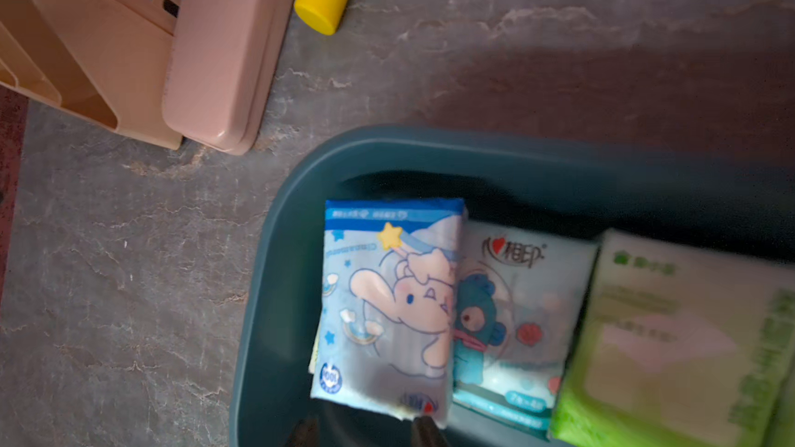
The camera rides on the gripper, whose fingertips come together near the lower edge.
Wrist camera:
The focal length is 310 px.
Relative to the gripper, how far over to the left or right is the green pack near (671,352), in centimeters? right: 9.8 cm
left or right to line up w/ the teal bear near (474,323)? right
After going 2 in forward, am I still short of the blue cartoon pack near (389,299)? no
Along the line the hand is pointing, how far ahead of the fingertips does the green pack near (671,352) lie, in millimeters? roughly 14 mm
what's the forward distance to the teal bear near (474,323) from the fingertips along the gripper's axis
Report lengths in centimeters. roughly 3.7 cm
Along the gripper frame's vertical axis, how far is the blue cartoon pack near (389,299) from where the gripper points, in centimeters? up: 2.7 cm
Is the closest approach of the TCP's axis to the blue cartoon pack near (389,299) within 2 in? yes
